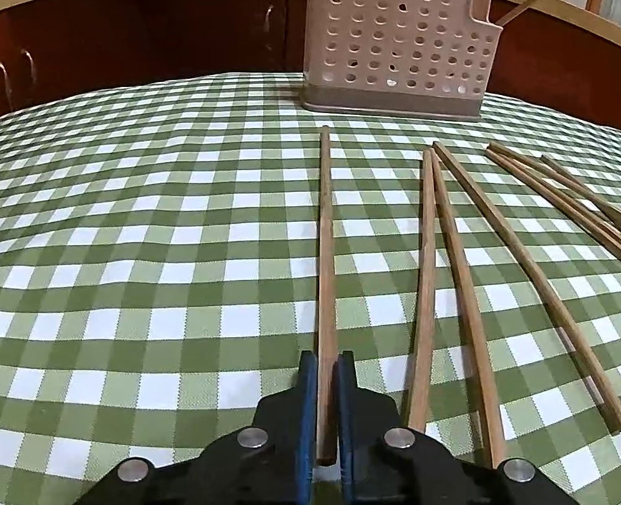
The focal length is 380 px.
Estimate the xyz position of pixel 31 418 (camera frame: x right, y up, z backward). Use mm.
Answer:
(-101, -57, -100)

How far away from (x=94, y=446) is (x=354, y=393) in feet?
0.28

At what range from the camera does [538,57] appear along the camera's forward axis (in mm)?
559

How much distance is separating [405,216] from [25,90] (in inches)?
25.60

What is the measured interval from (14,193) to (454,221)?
0.29 m

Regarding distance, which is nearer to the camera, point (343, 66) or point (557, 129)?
point (343, 66)

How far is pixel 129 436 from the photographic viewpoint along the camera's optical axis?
0.10 m

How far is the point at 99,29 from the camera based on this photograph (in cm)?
59.3

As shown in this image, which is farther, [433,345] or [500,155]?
[500,155]

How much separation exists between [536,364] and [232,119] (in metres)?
0.28

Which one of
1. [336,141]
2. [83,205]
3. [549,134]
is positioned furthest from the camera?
[549,134]

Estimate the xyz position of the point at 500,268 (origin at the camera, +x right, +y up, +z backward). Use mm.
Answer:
(94, -7, -174)

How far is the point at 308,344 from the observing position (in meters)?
0.14

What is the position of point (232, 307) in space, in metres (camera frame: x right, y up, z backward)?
(-0.031, -0.021, -0.147)

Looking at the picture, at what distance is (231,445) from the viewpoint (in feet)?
0.23

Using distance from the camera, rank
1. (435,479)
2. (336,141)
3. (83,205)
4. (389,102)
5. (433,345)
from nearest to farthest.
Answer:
(435,479) → (433,345) → (83,205) → (336,141) → (389,102)

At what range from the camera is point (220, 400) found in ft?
0.39

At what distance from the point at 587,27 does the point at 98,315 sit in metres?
0.80

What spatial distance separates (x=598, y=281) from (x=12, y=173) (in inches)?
16.37

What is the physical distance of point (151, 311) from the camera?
5.63 inches

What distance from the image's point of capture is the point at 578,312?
15.3 centimetres

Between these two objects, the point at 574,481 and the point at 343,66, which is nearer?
the point at 574,481

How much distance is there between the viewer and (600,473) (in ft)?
0.30
